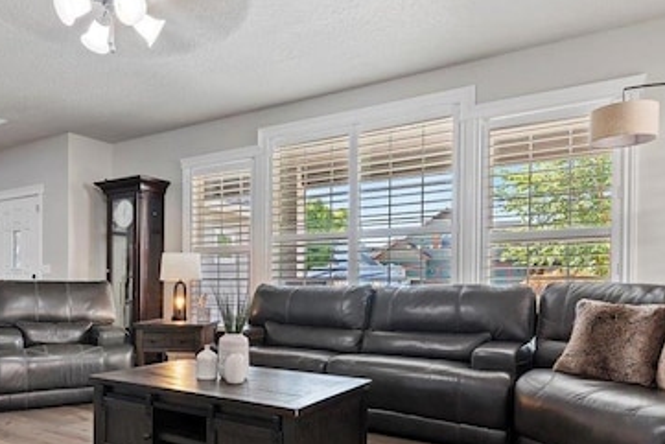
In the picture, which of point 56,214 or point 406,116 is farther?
point 56,214

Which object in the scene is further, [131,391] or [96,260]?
[96,260]

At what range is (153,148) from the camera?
6.05 meters

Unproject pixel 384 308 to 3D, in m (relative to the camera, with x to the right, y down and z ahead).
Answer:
(0.36, 0.65, 4.19)

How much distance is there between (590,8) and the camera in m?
3.72

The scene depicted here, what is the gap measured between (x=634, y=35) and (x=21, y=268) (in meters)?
6.37

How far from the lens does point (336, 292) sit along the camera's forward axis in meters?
4.42

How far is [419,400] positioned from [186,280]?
2.44 m

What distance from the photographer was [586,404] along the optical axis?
271cm

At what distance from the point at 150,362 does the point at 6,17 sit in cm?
316

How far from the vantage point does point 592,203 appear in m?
4.08

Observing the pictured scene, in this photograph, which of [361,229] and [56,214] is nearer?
[361,229]

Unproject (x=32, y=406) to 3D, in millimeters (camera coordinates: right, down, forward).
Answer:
(-2198, 1350, 3648)

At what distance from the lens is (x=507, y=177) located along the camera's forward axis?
171 inches

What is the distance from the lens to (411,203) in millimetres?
4655

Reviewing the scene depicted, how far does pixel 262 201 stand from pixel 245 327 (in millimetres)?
1292

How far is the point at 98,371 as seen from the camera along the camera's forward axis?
398 cm

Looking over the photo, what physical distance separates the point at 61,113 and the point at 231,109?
1705 mm

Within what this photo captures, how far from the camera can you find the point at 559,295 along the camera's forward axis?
146 inches

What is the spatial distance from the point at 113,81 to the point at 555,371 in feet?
12.6

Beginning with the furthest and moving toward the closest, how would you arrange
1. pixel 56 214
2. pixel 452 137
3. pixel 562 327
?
pixel 56 214 → pixel 452 137 → pixel 562 327

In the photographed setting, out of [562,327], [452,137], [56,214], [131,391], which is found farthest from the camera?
[56,214]

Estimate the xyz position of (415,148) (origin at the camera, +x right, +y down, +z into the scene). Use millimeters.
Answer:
(633, -584, 4678)
